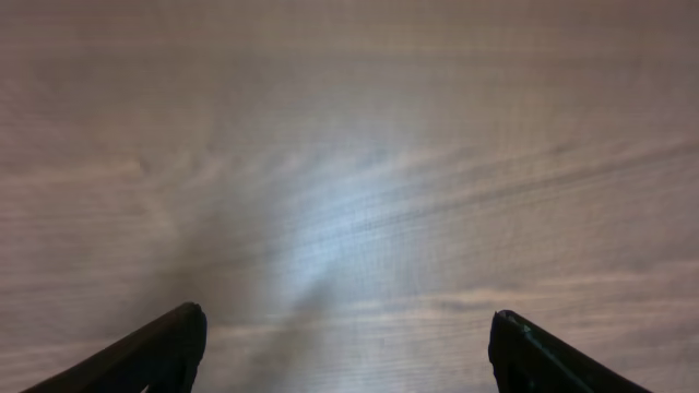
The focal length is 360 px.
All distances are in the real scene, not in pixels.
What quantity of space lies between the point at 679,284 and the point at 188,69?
47.6 cm

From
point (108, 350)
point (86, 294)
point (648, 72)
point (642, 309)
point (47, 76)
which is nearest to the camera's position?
point (108, 350)

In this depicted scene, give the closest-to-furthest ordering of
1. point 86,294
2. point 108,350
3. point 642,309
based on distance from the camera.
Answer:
point 108,350
point 86,294
point 642,309

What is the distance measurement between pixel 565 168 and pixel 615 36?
171mm

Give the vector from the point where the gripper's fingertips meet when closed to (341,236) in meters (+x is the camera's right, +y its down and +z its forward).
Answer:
(-0.006, -0.004, 0.180)

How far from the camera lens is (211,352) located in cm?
24.3

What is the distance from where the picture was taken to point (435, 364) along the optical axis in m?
0.27

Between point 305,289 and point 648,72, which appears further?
point 648,72

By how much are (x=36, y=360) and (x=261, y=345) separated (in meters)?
0.14

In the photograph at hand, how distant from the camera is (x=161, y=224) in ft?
0.82

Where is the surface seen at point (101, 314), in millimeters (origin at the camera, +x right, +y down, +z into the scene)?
(-166, 78, 234)

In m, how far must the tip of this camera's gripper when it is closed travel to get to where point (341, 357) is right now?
0.18

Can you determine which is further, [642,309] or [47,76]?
[642,309]

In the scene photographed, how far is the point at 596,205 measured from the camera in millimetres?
328

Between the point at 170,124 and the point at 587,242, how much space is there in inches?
14.40

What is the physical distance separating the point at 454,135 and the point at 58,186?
30.5 centimetres

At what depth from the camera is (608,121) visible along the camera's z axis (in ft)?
1.15

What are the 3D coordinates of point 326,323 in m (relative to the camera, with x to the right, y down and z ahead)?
(-0.018, 0.093, 0.261)

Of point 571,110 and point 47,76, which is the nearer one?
point 47,76

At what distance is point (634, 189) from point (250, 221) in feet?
1.17

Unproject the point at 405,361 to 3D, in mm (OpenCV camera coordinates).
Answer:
(42, 124, 267)

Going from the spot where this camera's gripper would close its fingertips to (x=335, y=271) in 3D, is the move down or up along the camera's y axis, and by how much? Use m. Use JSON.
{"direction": "down", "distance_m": 0.022}

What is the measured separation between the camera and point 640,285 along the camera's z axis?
1.054 feet

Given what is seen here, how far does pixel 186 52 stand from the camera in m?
0.28

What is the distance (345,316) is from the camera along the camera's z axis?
0.868 ft

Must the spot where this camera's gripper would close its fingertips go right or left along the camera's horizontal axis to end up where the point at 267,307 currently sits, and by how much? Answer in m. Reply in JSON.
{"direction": "left", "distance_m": 0.059}

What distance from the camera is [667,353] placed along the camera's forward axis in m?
0.31
